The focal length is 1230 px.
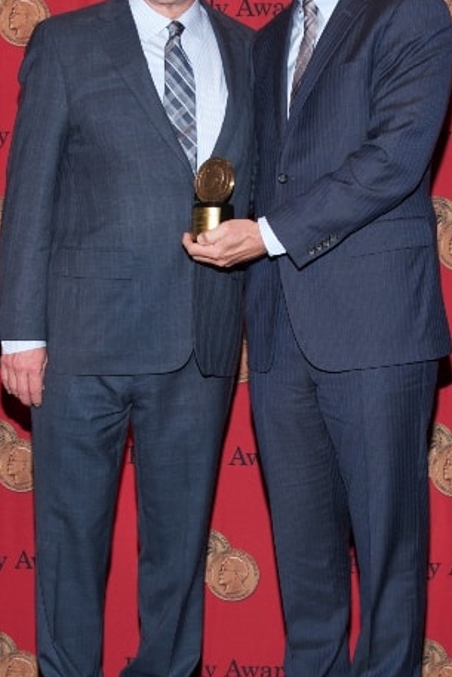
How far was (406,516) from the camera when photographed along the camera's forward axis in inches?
94.3

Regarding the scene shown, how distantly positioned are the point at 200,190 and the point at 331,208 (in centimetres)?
25

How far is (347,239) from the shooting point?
2334mm

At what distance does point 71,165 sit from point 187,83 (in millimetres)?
283

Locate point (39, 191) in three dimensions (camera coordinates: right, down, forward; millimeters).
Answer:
(-366, -288, 2406)

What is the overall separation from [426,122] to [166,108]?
0.52 metres

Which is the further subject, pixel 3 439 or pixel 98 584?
pixel 3 439

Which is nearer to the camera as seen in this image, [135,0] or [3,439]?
[135,0]

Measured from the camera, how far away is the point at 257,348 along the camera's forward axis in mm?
2488

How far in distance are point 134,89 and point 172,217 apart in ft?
0.85

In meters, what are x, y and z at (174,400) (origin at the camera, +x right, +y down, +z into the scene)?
(-0.10, 0.13, 2.48)

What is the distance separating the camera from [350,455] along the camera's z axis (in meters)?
2.38

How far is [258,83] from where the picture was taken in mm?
2538

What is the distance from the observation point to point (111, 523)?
102 inches

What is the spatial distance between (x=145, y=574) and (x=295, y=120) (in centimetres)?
100

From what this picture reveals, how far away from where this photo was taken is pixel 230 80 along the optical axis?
251 cm

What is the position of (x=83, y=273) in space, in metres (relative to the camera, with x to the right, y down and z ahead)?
(-0.28, -0.13, 2.41)

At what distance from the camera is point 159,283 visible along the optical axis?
7.94 ft

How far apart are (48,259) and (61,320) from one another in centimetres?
13

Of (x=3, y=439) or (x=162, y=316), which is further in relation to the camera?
(x=3, y=439)

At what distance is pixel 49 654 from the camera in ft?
8.27
